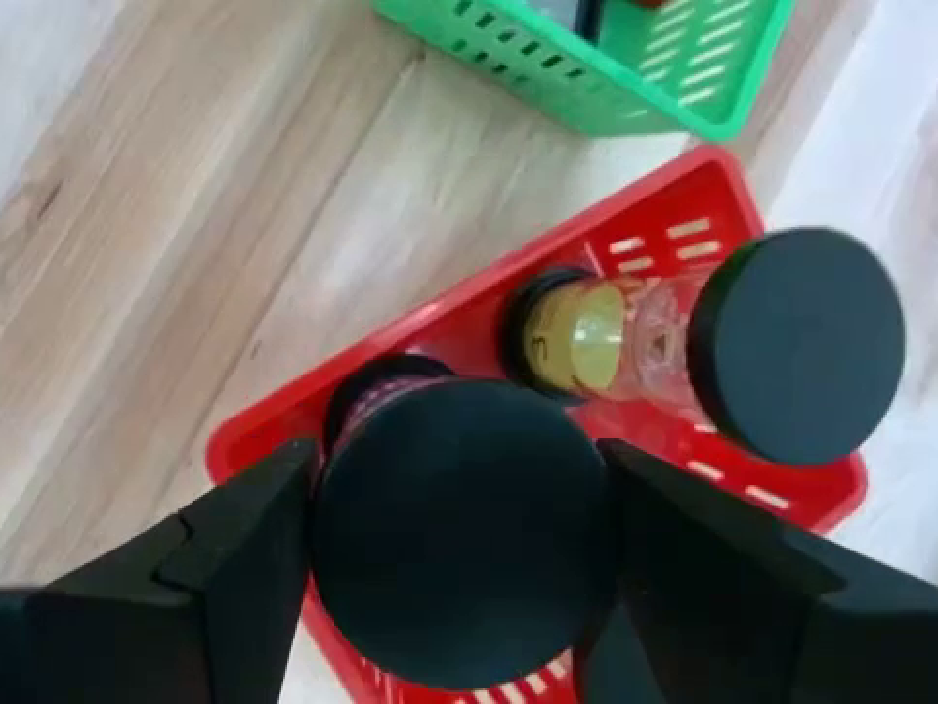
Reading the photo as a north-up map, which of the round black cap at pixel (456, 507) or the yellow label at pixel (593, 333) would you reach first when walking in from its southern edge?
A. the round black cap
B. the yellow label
A.
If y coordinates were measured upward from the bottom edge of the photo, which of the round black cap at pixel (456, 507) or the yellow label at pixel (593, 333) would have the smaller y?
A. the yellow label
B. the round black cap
B.
